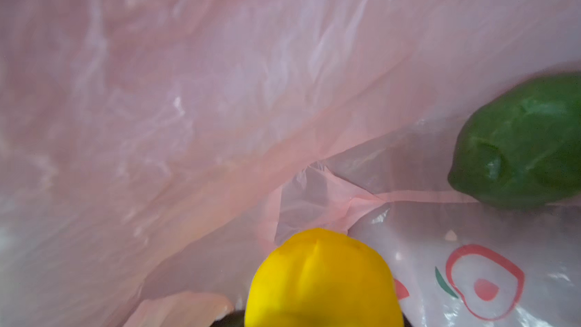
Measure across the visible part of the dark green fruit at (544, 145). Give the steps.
Real span ≈ 6.4 cm
Edges: (525, 81), (560, 199)
Span in the image = √((560 - 525)² + (199 - 81)²) = 123 px
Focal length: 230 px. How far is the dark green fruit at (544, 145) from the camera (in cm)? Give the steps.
Distance from the camera = focal length × real span / span in the image = 230 × 6.4 / 123 = 12.0 cm
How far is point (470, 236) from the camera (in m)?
0.178
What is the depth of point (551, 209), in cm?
14.9
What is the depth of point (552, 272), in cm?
14.5
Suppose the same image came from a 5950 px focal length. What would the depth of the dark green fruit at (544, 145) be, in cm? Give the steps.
Distance from the camera = focal length × real span / span in the image = 5950 × 6.4 / 123 = 309.6 cm
